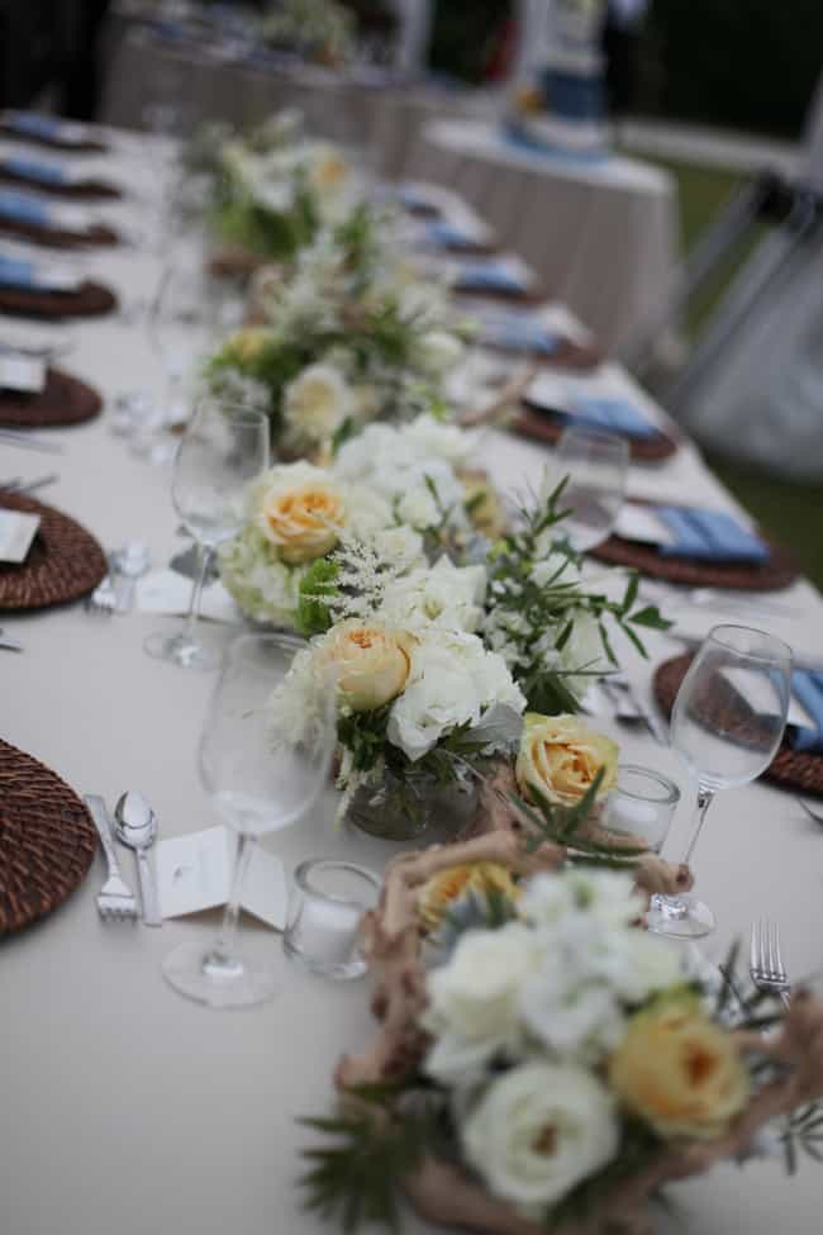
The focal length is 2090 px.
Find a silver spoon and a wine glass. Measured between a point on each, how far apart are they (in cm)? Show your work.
Silver spoon: pixel (139, 841), depth ≈ 137.3 cm
Wine glass: pixel (252, 797), depth ≈ 120.5 cm
Offset across the image ≈ 9.7 cm
Depth offset = 137.3 − 120.5 = 16.8 cm
Total distance = √(offset across the image² + depth offset²) = √(9.7² + 16.8²) = 19.4 cm
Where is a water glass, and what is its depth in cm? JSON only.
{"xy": [723, 737], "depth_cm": 142.1}
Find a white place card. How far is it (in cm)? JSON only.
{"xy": [213, 877], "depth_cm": 135.7}
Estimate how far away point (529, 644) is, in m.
1.55
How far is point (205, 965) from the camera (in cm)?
128.0
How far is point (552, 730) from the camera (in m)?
1.42
